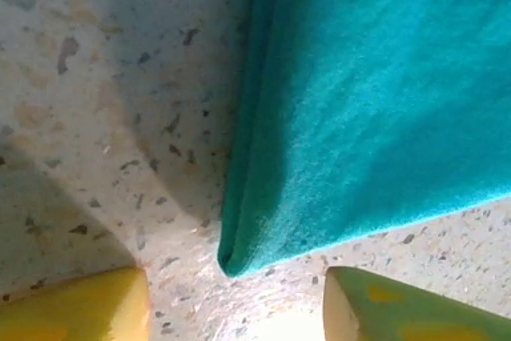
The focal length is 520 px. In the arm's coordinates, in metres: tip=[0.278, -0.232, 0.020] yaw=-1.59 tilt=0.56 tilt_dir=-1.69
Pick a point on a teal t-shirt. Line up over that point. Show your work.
Teal t-shirt: pixel (248, 244)
Where the gripper would land: (221, 276)
Offset right in the image ≈ 0.004 m
Offset up in the image ≈ 0.009 m
Image right, in the arm's axes = (cos(yaw), sin(yaw)) = (cos(-1.59), sin(-1.59)) = (-0.019, -1.000)
Image up, in the arm's axes = (-sin(yaw), cos(yaw)) = (1.000, -0.019)
Move = offset right · image right + offset up · image up = 0.004 · (-0.019, -1.000) + 0.009 · (1.000, -0.019) = (0.009, -0.004) m
Target = tip + move = (0.278, -0.232) + (0.009, -0.004) = (0.287, -0.236) m
Distance to move = √(0.009² + (-0.004)²) = 0.010 m
Lined up to begin with (within 0.02 m)? 0.010 < 0.02, so yes
